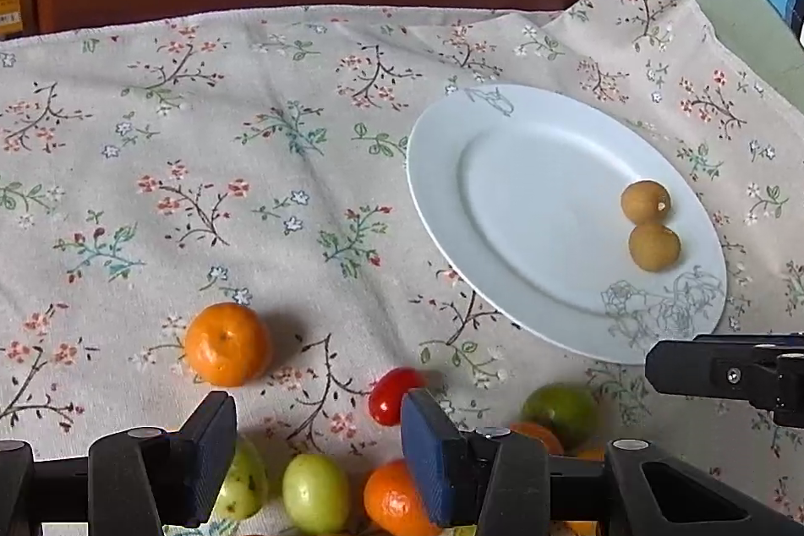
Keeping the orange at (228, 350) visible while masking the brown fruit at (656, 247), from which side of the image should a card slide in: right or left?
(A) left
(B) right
(B)
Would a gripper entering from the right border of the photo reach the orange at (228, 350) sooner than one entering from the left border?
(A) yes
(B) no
(B)
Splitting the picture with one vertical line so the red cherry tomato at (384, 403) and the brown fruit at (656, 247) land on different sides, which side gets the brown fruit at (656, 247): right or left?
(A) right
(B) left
(A)
